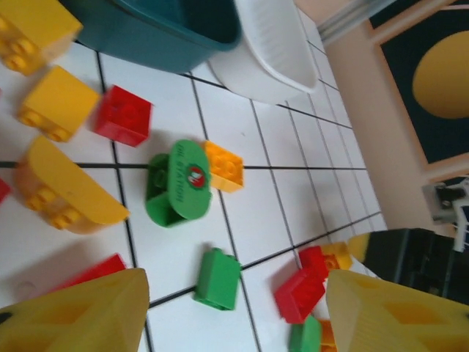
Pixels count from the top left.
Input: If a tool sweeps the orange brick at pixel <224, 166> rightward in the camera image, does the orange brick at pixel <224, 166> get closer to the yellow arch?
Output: No
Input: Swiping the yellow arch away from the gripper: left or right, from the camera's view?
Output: Left
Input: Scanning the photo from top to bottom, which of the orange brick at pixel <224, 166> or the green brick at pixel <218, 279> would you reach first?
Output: The orange brick
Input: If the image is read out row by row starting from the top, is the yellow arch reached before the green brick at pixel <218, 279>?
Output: Yes
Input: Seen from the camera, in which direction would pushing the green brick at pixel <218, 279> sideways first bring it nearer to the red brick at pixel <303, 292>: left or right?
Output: Right
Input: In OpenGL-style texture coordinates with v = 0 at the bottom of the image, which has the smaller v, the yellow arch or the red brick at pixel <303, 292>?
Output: The red brick
